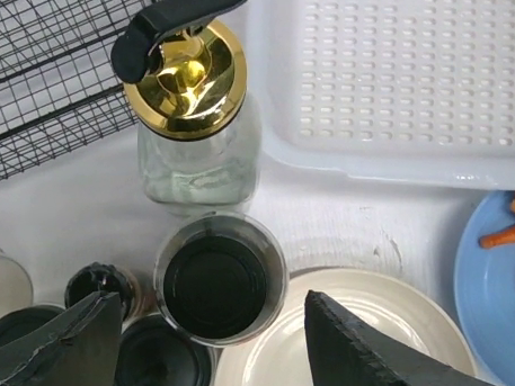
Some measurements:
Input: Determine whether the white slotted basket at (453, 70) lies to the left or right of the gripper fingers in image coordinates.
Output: right
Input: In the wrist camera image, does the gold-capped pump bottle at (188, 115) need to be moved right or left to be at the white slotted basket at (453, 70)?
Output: right
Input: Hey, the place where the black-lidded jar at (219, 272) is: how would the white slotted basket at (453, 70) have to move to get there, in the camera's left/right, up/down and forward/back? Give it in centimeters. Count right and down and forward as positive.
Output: [-19.1, +14.9, -25.0]
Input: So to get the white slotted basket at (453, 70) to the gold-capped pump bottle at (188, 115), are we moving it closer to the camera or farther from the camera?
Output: closer
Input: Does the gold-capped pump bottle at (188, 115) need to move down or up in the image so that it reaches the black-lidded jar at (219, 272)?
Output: down
